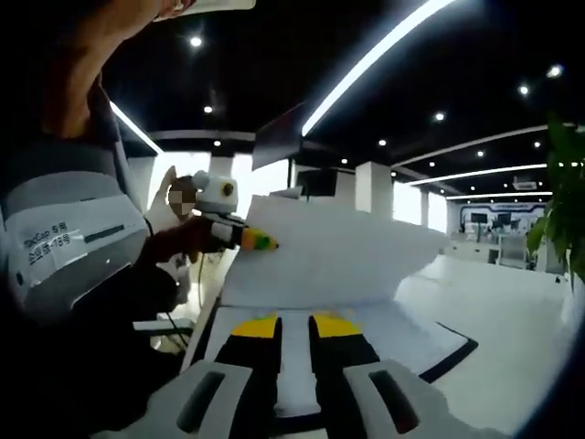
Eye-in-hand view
Need depth of the surface at (431, 136) from the camera. Answer in a sentence.
The distance from the camera to the surface at (431, 136) is 9.7 ft.

Next, the distance between the surface at (277, 329) and the surface at (259, 157). Answer in a sentence.
Measured in 3D, the distance from the surface at (277, 329) to the surface at (259, 157) is 4.7 ft.

In the actual world, the surface at (358, 286) is how far from the surface at (431, 136)? Answer in a sentence.
The 3D distance between the surface at (358, 286) and the surface at (431, 136) comes to 14.0 ft.

Which of the surface at (358, 286) and the surface at (327, 153) is at the front, depth-wise? Answer in a sentence.
From the camera's viewpoint, the closer of the surface at (358, 286) and the surface at (327, 153) is the surface at (358, 286).

How far into the scene is the surface at (277, 329), counting from the camera? Answer in a sentence.
Relative to the camera, the surface at (277, 329) sits at a depth of 0.3 ft.

Which object lies further away from the lens, the surface at (156, 142) or the surface at (259, 157)? Answer in a sentence.
Of the surface at (156, 142) and the surface at (259, 157), the one sitting further away is the surface at (156, 142).

Quick one: depth of the surface at (158, 96)? Answer in a sentence.
The surface at (158, 96) lies at roughly 7.3 ft from the camera.

